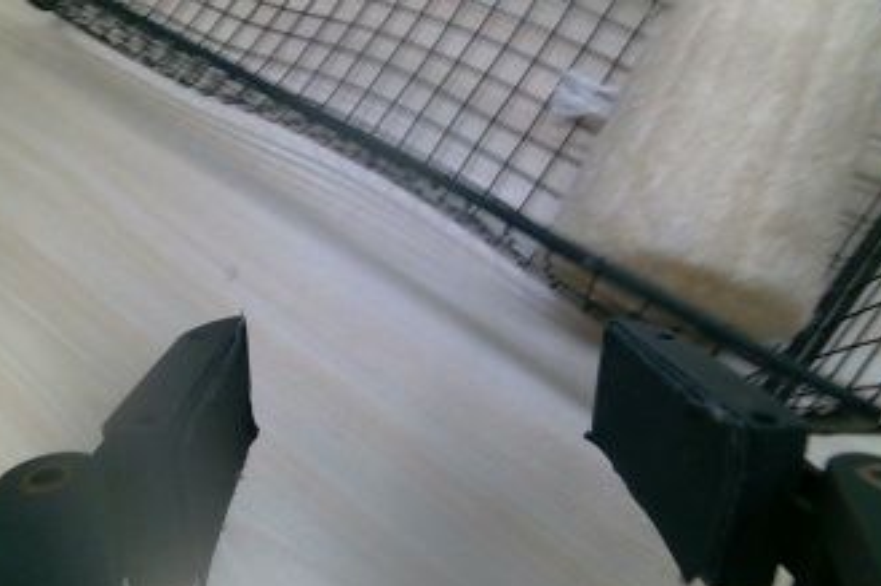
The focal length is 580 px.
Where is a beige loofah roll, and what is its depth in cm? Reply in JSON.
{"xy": [708, 193], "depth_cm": 12.6}
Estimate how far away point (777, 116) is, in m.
0.127
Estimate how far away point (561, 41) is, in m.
0.212
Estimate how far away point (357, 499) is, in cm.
20.3
